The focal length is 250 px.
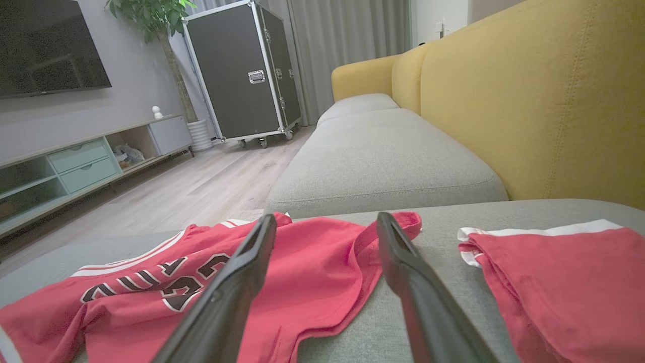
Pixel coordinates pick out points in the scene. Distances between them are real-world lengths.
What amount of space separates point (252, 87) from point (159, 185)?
1229mm

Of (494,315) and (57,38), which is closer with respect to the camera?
(494,315)

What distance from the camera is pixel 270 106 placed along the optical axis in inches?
95.81

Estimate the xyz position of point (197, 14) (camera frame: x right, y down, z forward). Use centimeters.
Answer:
(-111.7, -166.8, 215.6)

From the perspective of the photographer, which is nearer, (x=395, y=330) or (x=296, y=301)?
(x=395, y=330)

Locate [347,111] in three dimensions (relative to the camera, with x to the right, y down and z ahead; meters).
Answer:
(0.170, -0.611, 1.671)

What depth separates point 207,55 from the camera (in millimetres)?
2295

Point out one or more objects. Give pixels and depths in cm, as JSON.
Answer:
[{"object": "black flight case", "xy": [242, 76], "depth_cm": 234.0}, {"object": "yellow backrest", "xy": [529, 101], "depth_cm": 45.9}, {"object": "garment", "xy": [302, 271], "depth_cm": 23.7}]

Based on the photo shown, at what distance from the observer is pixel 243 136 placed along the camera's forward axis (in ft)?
8.513

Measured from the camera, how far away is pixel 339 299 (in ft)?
0.753

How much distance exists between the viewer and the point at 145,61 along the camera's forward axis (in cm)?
265.5

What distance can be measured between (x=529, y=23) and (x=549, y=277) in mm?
536

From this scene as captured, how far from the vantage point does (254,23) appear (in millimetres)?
2135

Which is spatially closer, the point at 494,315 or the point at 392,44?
the point at 494,315

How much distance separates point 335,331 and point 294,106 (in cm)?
309.8

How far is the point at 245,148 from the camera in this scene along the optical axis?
2791mm

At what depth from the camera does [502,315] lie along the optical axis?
0.549 feet

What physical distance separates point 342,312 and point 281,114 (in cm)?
253.2
